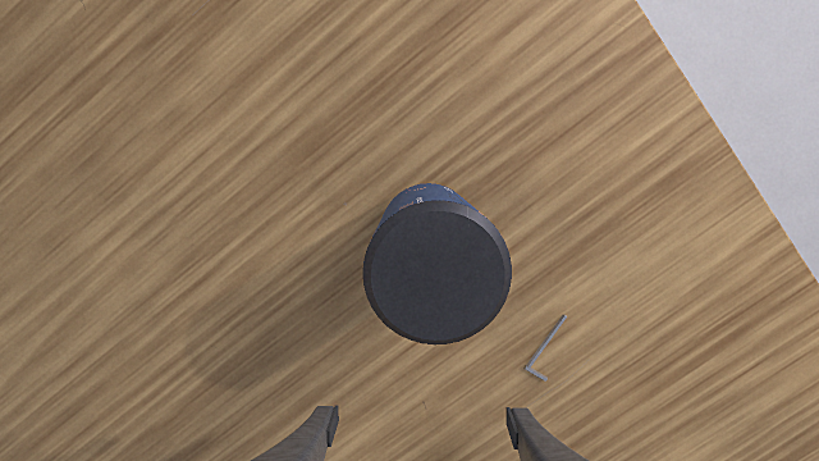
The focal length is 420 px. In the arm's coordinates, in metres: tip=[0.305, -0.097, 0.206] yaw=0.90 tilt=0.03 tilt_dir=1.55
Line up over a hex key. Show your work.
Hex key: pixel (540, 350)
Spot straight below the gripper: (416, 283)
Offset right in the image ≈ 0.092 m
Offset up in the image ≈ -0.051 m
Image right, in the arm's axes = (cos(yaw), sin(yaw)) = (cos(0.90), sin(0.90)) = (0.622, 0.783)
Image up, in the arm's axes = (-sin(yaw), cos(yaw)) = (-0.783, 0.622)
Move = offset right × image right + offset up × image up = 0.092 × (0.622, 0.783) + (-0.051) × (-0.783, 0.622) = (0.097, 0.040) m
Goal = tip + move = (0.305, -0.097) + (0.097, 0.040) = (0.402, -0.057) m
Length of the move = √(0.097² + 0.040²) = 0.105 m
Lined up to begin with (within 0.02 m)? 0.105 ≥ 0.02, so no
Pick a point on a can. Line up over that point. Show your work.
Can: pixel (435, 266)
Spot straight below the gripper: (416, 283)
Offset right in the image ≈ 0.007 m
Offset up in the image ≈ 0.045 m
Image right, in the arm's axes = (cos(yaw), sin(yaw)) = (cos(0.90), sin(0.90)) = (0.622, 0.783)
Image up, in the arm's axes = (-sin(yaw), cos(yaw)) = (-0.783, 0.622)
Move = offset right × image right + offset up × image up = 0.007 × (0.622, 0.783) + 0.045 × (-0.783, 0.622) = (-0.031, 0.033) m
Goal = tip + move = (0.305, -0.097) + (-0.031, 0.033) = (0.274, -0.064) m
Length of the move = √((-0.031)² + 0.033²) = 0.045 m
Lined up to begin with (within 0.02 m)? 0.045 ≥ 0.02, so no
